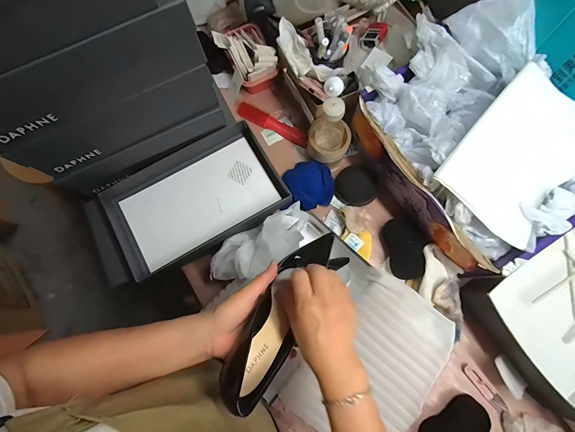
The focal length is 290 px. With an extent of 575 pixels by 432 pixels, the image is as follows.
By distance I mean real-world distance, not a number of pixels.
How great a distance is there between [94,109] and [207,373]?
0.39 m

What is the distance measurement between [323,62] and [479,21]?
293mm

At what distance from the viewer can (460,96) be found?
21.18 inches

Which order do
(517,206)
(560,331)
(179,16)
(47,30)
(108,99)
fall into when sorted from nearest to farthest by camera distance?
(47,30), (179,16), (108,99), (517,206), (560,331)

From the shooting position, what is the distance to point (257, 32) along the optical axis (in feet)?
2.44

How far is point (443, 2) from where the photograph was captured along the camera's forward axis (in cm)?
60.0

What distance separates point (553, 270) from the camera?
0.60 m

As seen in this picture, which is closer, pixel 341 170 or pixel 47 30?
pixel 47 30

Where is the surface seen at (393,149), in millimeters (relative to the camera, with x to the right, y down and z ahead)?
(194, -122, 537)

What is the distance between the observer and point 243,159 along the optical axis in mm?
586

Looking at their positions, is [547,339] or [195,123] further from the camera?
[547,339]

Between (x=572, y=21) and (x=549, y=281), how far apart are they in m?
0.47

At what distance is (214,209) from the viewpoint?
55.9cm

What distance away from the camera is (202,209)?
55.9 cm

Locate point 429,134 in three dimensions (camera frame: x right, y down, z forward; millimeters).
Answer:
(255, -146, 525)

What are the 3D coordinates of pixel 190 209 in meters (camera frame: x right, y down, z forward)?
(-0.185, -0.013, 0.558)

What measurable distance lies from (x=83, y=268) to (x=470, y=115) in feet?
5.21

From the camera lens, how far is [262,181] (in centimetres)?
57.5

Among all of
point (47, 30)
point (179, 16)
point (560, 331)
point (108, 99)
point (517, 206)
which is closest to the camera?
point (47, 30)

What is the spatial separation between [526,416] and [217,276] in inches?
24.53

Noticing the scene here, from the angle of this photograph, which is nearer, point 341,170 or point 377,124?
point 377,124

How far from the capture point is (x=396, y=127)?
0.56 meters

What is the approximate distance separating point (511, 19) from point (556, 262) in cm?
47.6
